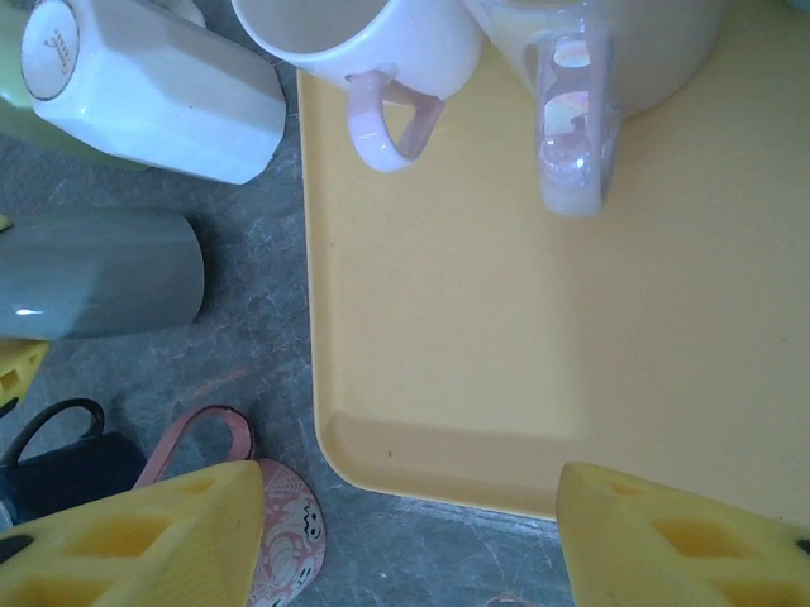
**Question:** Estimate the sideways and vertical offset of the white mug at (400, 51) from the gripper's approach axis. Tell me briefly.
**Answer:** Move the gripper 0.4cm left and 7.5cm up.

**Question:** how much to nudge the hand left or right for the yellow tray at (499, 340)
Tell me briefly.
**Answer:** 4.4cm right.

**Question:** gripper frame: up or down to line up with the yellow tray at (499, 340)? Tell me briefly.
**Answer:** Move down.

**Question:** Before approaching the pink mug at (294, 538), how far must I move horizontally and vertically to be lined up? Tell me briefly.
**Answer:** Shift it 6.6cm left and 17.0cm down.

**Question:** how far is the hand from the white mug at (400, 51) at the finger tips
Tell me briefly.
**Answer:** 14.5cm.

